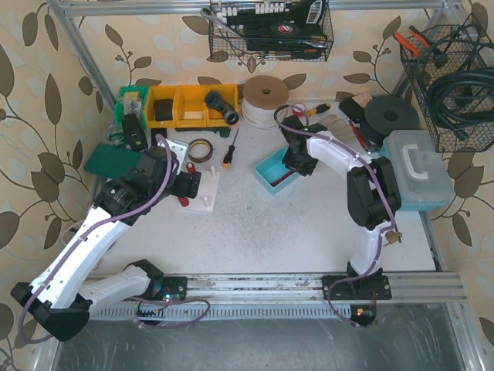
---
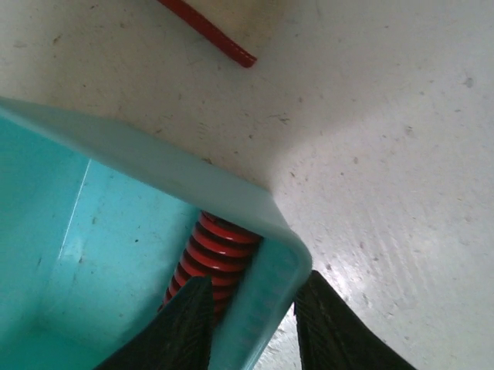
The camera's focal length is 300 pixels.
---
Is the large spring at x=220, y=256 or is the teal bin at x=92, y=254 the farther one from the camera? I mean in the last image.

the teal bin

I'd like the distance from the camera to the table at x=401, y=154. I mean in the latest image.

13.9 cm

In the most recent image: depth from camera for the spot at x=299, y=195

14.7 cm

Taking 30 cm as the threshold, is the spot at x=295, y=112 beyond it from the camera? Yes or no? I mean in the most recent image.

no

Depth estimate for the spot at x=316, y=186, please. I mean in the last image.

14.5 cm

